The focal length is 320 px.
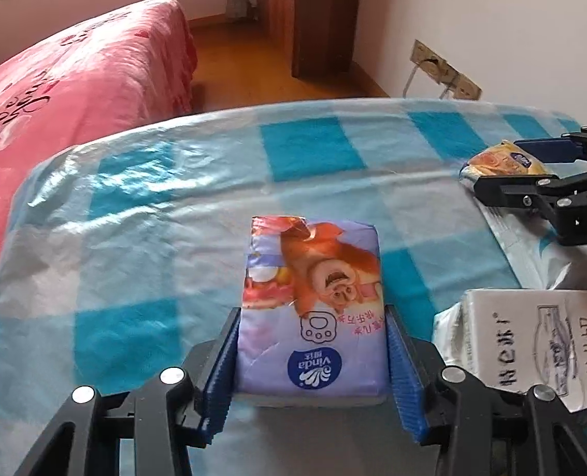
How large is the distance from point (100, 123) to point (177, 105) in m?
0.573

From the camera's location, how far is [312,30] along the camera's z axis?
1.218 metres

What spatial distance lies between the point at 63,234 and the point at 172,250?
7.6 centimetres

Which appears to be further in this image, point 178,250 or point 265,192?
point 265,192

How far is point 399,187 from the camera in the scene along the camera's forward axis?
0.179 m

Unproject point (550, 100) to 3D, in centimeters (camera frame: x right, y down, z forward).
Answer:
(56.9, -31.0, 48.4)

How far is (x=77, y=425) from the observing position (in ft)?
0.174

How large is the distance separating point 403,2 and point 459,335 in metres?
1.209

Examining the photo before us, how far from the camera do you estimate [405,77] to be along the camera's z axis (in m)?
1.031

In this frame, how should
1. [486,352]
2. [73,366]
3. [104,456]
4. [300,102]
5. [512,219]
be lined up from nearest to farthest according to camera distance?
[104,456] → [486,352] → [73,366] → [512,219] → [300,102]

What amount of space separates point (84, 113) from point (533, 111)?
0.631 m

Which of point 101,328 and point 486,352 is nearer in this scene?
point 486,352

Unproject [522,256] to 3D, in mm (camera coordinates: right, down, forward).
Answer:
(128, 11, 144)

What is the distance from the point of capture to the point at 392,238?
0.158 meters

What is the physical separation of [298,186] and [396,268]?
0.070 m

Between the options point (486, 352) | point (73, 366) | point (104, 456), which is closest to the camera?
point (104, 456)

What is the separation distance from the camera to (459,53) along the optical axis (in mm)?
723

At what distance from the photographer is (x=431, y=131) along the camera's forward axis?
0.703 ft

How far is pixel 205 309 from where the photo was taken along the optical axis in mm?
134

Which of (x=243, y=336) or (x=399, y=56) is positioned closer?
(x=243, y=336)

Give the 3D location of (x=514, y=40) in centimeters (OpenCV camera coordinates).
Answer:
(52.5, -48.1, 51.4)

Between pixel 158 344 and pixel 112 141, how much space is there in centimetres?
15.7

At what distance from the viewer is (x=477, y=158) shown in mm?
176
